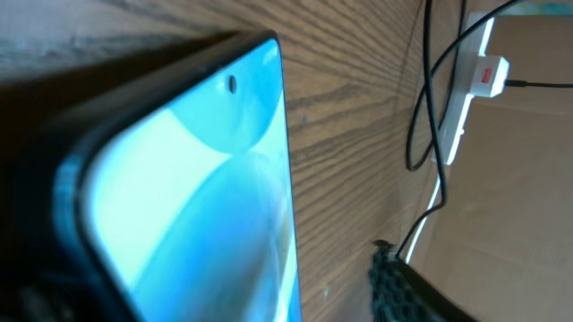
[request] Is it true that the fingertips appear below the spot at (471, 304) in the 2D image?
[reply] no
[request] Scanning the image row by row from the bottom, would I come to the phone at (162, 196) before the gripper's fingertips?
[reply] no
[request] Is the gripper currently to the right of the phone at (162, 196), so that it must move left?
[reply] yes
